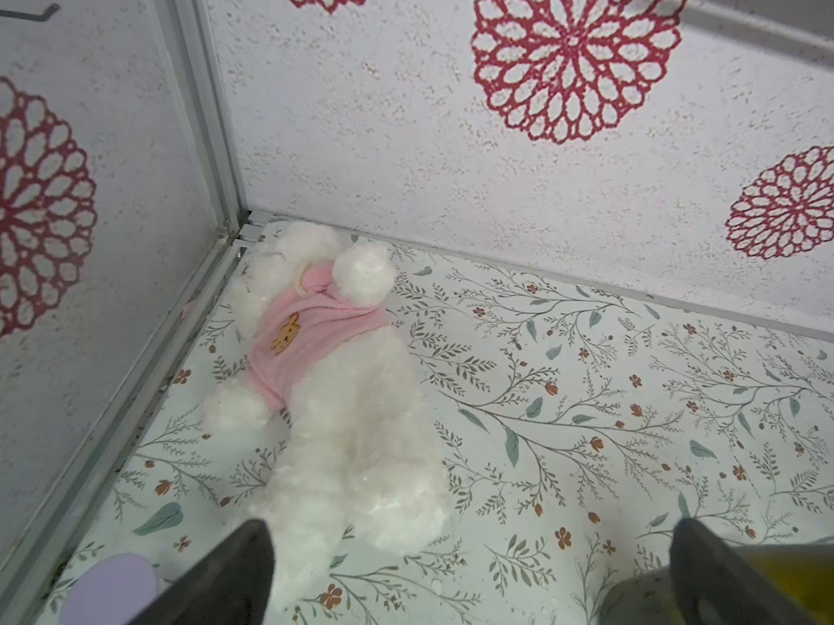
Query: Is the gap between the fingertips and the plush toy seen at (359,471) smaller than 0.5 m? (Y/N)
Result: Y.
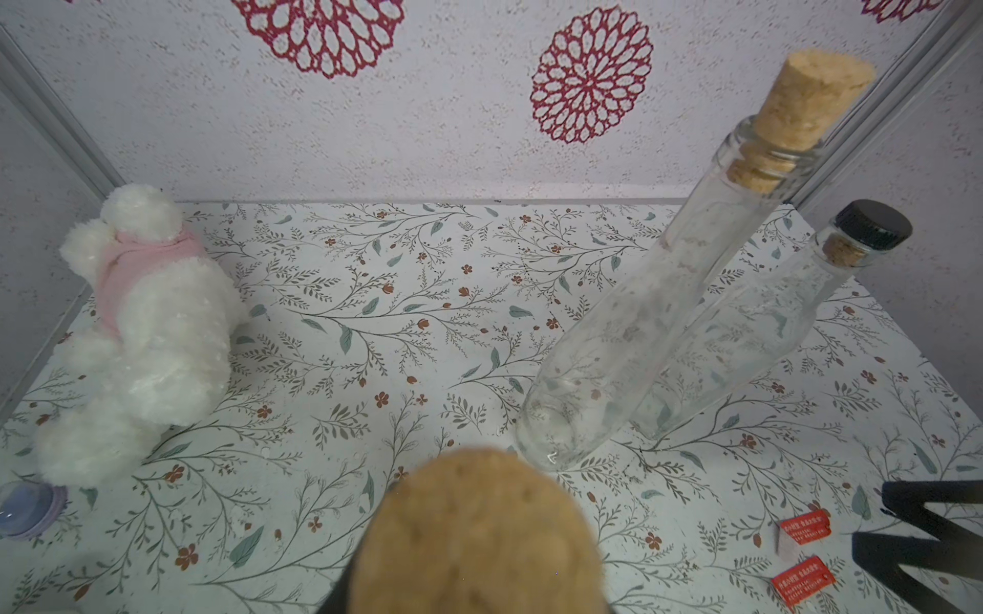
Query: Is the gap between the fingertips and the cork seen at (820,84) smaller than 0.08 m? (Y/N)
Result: N.
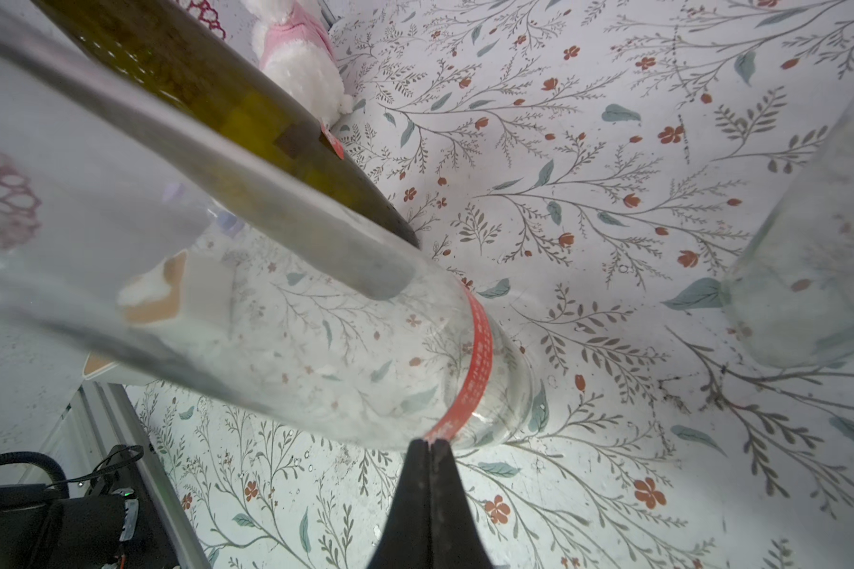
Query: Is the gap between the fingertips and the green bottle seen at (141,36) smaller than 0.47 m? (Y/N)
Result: Y.
